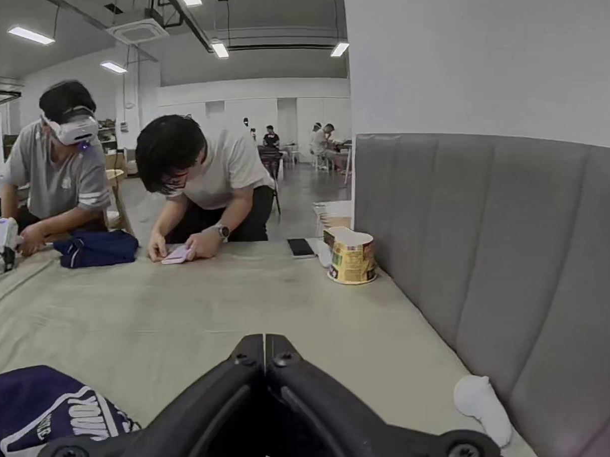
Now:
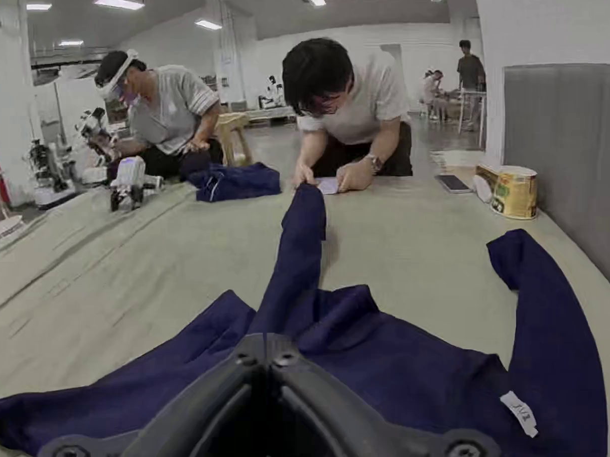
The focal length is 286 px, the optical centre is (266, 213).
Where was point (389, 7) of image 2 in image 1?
[289, 62]
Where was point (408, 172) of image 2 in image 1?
[262, 236]
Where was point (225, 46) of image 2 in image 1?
[128, 90]
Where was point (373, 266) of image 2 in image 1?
[189, 340]
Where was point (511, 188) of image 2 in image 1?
[343, 256]
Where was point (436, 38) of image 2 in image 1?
[331, 93]
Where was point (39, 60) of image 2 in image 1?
out of view
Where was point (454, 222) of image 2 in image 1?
[283, 292]
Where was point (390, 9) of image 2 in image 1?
[290, 64]
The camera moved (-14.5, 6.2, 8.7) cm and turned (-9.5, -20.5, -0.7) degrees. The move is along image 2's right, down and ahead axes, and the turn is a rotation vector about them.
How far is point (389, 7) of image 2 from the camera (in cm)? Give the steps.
Same point in image 1: (289, 62)
Lens distortion: too large to triangulate
Depth ≈ 657.1 cm
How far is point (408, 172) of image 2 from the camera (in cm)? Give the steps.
Same point in image 1: (262, 236)
Lens distortion: too large to triangulate
Depth ≈ 103.2 cm
